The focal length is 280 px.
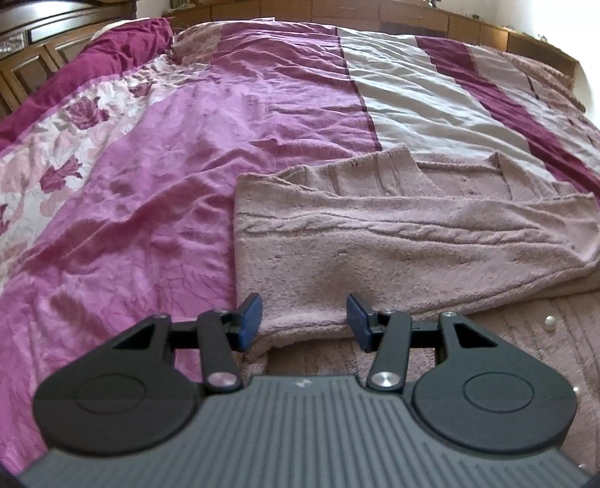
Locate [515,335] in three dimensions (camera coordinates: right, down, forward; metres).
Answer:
(0.156, 0.078, 0.150)

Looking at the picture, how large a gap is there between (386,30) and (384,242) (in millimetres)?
2345

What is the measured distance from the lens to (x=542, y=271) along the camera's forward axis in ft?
0.550

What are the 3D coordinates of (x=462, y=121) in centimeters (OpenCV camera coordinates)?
(27.3, -18.7, 39.8)

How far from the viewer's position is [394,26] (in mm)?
1750

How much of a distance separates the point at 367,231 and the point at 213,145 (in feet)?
0.739

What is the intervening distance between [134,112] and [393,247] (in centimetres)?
59.8

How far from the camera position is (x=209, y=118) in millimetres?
404

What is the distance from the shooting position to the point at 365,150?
34.1 cm

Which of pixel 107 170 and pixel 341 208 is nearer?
pixel 341 208

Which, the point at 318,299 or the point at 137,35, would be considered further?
the point at 137,35

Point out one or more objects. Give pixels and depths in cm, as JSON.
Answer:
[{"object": "quilt", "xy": [169, 158], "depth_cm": 33.6}, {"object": "dusty-pink knitted cardigan", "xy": [374, 240], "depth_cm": 19.9}]

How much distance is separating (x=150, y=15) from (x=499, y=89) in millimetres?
2310

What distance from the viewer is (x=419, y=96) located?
18.81 inches

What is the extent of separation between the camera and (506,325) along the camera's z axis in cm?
15.7

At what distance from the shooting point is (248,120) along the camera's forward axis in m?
0.403

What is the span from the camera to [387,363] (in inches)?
2.56

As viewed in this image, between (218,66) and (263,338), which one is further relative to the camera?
(218,66)
